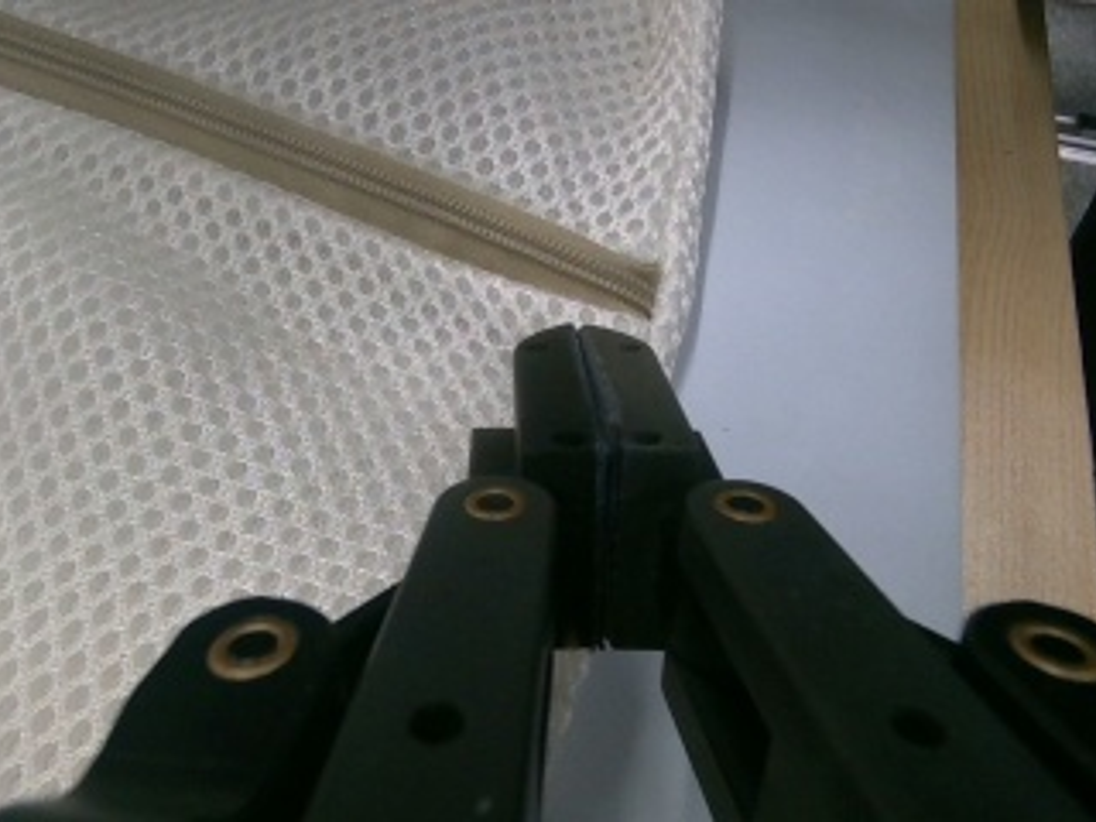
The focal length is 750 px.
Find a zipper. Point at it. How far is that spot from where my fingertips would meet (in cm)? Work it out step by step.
Where the fingertips would meet: pixel (594, 424), depth ≈ 11.2 cm
Zipper: pixel (25, 46), depth ≈ 14.4 cm
Ahead = object depth - fingertip depth = 14.4 - 11.2 = 3.2 cm
Right of the fingertips ≈ -10.8 cm
Down from the fingertips ≈ -7.3 cm
Total distance = sqrt(ahead^2 + right^2 + down^2) = sqrt(3.2^2 + (-10.8)^2 + (-7.3)^2) = 13.4 cm
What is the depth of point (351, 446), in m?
0.125
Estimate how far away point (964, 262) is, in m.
0.147
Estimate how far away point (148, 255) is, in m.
0.134
